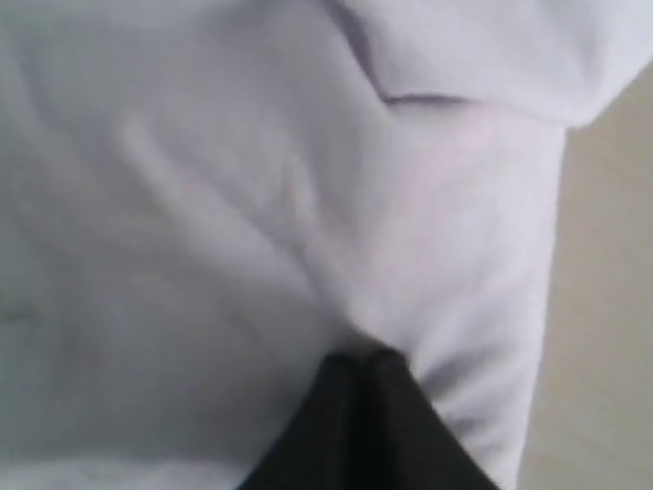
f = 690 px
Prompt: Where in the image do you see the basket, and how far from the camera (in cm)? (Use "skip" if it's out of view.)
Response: skip

